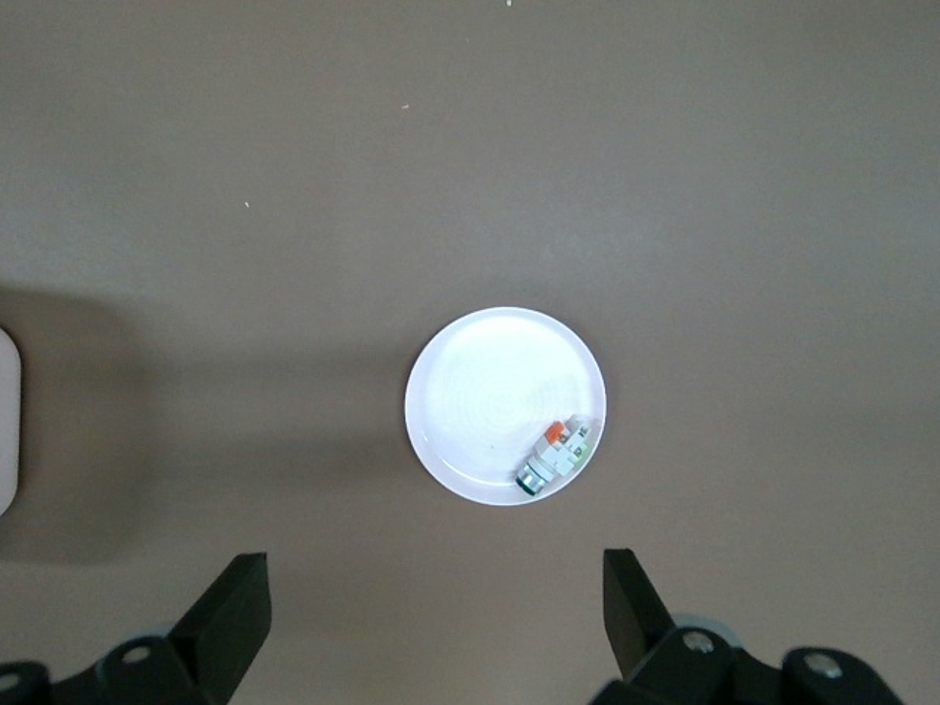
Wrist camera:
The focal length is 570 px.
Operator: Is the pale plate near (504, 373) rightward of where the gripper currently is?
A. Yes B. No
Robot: A
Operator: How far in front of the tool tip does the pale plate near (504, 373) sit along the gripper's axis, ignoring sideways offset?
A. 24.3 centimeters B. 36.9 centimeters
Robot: B
